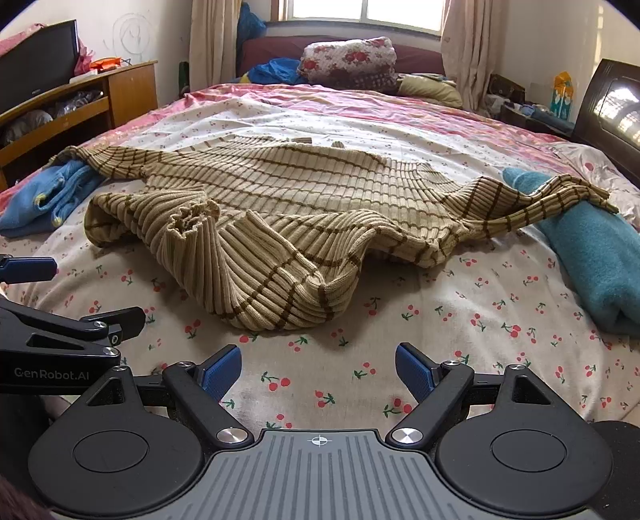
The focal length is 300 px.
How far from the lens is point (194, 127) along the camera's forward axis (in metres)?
0.528

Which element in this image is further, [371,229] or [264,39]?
[264,39]

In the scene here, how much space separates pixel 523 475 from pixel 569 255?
13.22 inches

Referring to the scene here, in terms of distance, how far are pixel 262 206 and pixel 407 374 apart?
0.248 meters

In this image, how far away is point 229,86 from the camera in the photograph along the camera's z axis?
1.114 meters

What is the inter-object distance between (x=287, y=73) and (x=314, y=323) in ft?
6.765

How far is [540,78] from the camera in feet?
4.531

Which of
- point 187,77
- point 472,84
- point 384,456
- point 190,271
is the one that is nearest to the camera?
point 384,456

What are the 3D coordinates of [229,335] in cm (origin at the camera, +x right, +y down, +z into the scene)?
(-6.6, 4.3, 20.3)

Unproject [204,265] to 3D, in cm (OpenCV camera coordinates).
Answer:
(-7.2, -0.6, 17.3)

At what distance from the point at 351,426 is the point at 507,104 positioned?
7.233 feet

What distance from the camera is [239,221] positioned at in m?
0.241

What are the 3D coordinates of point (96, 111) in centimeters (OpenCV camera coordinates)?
(-101.9, -74.6, 90.8)

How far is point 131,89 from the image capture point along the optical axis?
1.057 meters

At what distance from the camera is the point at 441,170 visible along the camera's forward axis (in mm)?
455

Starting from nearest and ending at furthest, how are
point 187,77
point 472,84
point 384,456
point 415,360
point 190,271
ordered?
point 384,456, point 415,360, point 190,271, point 472,84, point 187,77

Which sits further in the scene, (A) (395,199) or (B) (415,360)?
(A) (395,199)

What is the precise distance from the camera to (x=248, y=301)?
206 millimetres

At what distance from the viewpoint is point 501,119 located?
1491 mm

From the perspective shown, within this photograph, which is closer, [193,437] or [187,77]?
[193,437]

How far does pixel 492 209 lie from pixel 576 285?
0.135 metres

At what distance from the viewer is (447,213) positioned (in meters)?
0.303

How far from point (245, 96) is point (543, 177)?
0.953m
